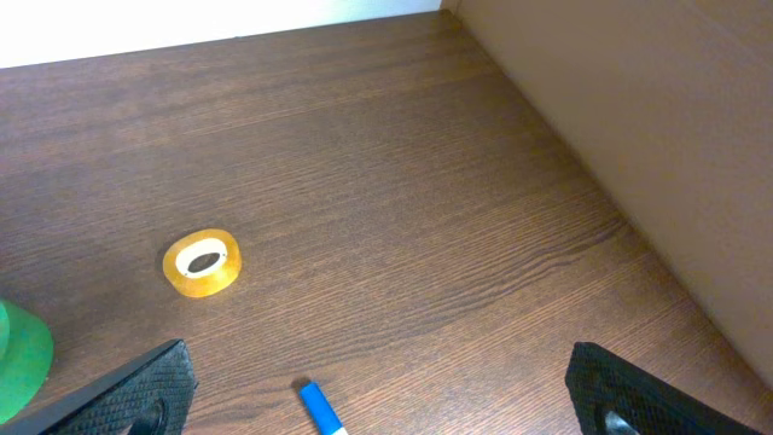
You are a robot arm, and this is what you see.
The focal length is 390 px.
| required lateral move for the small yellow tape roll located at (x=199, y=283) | left |
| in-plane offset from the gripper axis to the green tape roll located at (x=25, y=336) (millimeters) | left: 238, then down: 109 |
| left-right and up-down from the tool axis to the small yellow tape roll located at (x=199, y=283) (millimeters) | left: 147, then down: 107 |
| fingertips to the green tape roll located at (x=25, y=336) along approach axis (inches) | 5.0 |
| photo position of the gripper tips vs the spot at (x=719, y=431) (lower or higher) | higher |
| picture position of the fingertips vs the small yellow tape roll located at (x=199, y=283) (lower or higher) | lower |
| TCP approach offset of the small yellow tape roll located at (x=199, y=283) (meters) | 0.188 |
